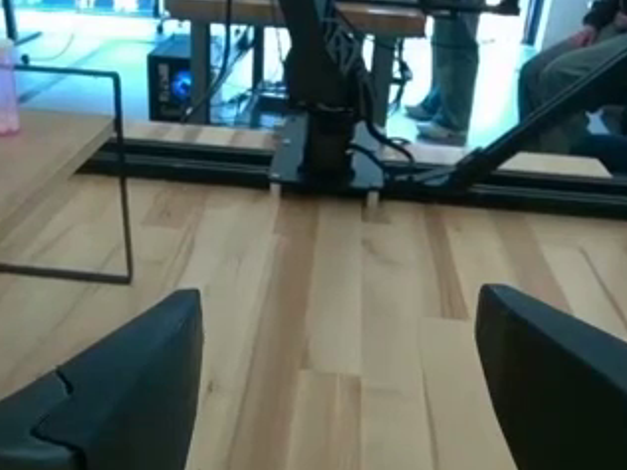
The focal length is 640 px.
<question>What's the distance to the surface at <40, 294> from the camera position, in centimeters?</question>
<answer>The surface at <40, 294> appears at a camera distance of 52.1 cm.</answer>
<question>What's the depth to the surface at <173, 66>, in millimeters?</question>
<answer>From the lens, the surface at <173, 66> is about 2657 mm away.</answer>
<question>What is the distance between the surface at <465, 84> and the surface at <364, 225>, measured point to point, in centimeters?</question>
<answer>The surface at <465, 84> and the surface at <364, 225> sit about 259.5 cm from each other.</answer>
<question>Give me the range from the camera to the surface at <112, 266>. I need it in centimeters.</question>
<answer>From where the picture was taken, the surface at <112, 266> is about 56.5 cm away.</answer>
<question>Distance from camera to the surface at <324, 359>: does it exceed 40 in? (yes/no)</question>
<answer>no</answer>
